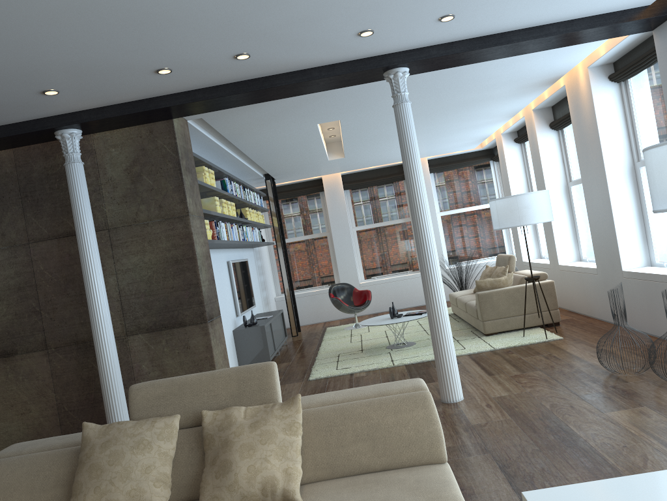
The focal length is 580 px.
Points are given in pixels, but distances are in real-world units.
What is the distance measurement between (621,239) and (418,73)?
10.4 ft

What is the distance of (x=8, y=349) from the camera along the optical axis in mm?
5409

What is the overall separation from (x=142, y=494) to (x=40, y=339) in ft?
10.9

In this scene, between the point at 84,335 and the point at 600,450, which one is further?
the point at 84,335

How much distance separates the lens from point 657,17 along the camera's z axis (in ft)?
15.6

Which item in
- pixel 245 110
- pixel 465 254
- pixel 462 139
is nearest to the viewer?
pixel 245 110

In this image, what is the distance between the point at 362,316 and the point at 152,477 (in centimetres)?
947

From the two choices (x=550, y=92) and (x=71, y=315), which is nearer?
(x=71, y=315)

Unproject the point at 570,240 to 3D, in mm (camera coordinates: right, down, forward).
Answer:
(3519, -150, 8562)

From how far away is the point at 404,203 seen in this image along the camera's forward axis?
1237 cm

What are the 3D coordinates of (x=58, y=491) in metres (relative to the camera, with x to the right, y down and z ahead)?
(-1.35, 1.18, 2.83)

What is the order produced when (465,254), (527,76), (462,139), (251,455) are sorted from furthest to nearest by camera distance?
(465,254), (462,139), (527,76), (251,455)

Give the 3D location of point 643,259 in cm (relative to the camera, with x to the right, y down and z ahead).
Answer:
(349, 10, 652)

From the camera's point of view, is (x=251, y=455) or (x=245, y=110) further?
(x=245, y=110)

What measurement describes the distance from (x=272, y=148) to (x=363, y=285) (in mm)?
4776

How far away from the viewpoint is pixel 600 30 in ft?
16.0

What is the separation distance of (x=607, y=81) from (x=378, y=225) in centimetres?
636

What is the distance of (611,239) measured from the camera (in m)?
6.65

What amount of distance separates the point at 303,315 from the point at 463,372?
651 cm

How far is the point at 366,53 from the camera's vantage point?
4731 millimetres

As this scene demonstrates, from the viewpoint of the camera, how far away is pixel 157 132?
5.34 meters

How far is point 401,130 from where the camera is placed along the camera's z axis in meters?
4.97

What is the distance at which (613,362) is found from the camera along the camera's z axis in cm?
533
